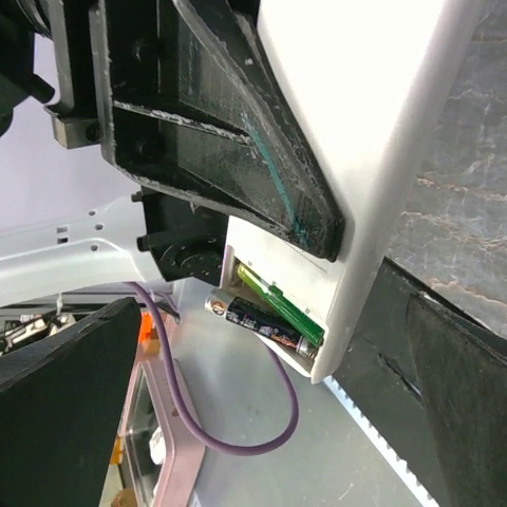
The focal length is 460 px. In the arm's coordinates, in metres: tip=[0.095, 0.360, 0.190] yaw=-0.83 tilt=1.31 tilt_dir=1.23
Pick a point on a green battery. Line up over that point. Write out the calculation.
Green battery: pixel (266, 290)
Going straight down, the gripper lands at: (288, 307)
Gap right in the image ≈ -0.009 m
Gap up in the image ≈ 0.006 m
Image right, in the arm's axes = (cos(yaw), sin(yaw)) = (cos(-0.83), sin(-0.83)) = (0.675, -0.738)
Image up, in the arm's axes = (-sin(yaw), cos(yaw)) = (0.738, 0.675)
Move = gap right × image right + gap up × image up = -0.009 × (0.675, -0.738) + 0.006 × (0.738, 0.675) = (-0.002, 0.011) m
New position = tip + move = (0.095, 0.360) + (-0.002, 0.011) = (0.093, 0.371) m
Length of the move = √((-0.002)² + 0.011²) = 0.011 m
Lined up to begin with (within 0.02 m)? 0.011 < 0.02, so yes
